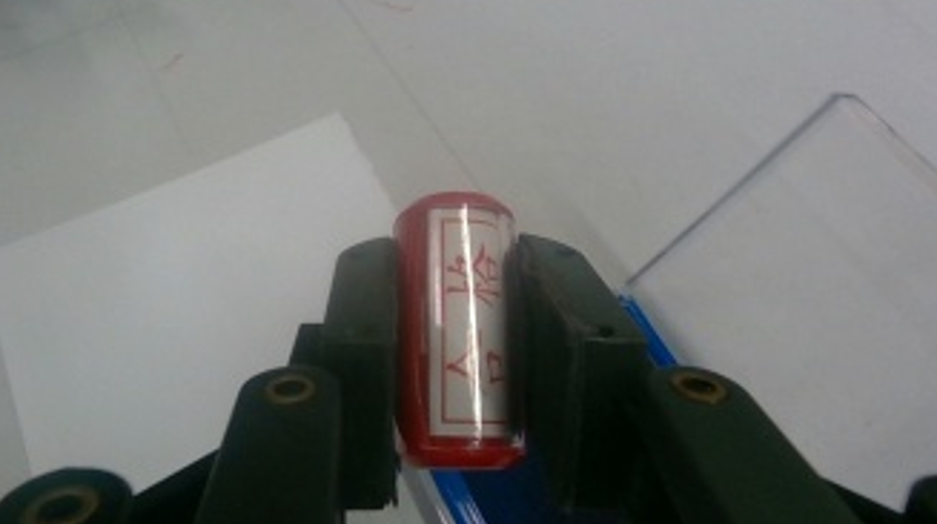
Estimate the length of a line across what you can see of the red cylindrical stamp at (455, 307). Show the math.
Real span ≈ 4.2 cm
Edges: (451, 192), (462, 467)
Span in pixels = √((462 - 451)² + (467 - 192)²) = 275 px
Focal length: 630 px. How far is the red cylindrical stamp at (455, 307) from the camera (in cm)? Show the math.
Depth = focal length × real span / span in pixels = 630 × 4.2 / 275 = 9.6 cm
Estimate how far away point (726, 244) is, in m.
0.177
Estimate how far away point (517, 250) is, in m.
0.100
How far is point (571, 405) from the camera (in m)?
0.075
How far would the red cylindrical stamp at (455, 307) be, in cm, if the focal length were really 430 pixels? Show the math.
Depth = focal length × real span / span in pixels = 430 × 4.2 / 275 = 6.6 cm
